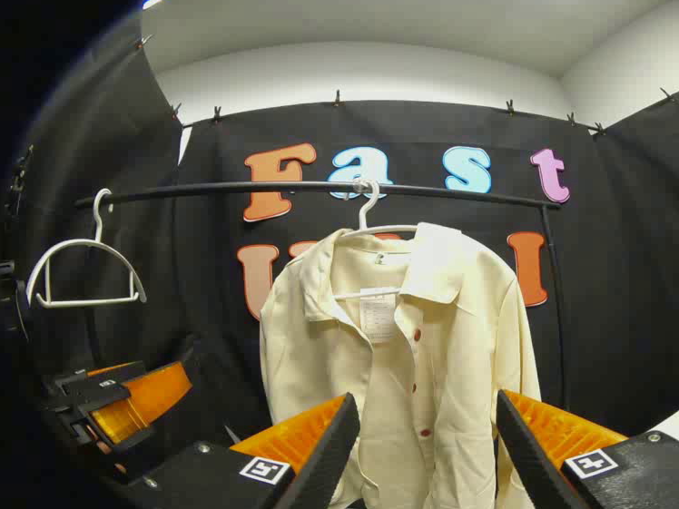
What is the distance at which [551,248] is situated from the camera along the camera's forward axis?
0.524 m

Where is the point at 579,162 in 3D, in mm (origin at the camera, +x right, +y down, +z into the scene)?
(1135, -551, 1001)

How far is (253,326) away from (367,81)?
2030 millimetres

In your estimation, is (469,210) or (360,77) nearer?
(469,210)

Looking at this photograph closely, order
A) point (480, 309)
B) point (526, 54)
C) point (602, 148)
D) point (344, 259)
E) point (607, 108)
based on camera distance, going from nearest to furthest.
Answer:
point (480, 309) → point (344, 259) → point (602, 148) → point (607, 108) → point (526, 54)

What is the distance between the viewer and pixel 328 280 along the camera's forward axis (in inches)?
17.10

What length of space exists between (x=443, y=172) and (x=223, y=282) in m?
0.968

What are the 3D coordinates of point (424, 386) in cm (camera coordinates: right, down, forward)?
(11.1, 21.4, 36.3)

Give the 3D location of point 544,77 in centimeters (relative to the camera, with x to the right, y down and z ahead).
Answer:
(174.4, -199.7, 175.2)

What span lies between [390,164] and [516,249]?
62.5 centimetres

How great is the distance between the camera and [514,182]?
101.1 cm

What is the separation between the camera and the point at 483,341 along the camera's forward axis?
12.05 inches

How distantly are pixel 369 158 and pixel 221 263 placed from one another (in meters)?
0.724

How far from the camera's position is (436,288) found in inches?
13.51

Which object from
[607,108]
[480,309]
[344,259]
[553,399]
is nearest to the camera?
[480,309]

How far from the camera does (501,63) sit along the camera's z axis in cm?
181.5

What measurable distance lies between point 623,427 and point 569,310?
2.914ft

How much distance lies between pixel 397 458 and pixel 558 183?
4.360ft

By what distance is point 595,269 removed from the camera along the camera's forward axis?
0.895 metres

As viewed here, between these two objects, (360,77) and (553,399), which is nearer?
(553,399)

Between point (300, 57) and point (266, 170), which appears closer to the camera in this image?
point (266, 170)

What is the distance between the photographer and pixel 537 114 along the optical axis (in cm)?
108.0

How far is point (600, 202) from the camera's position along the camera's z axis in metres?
0.948
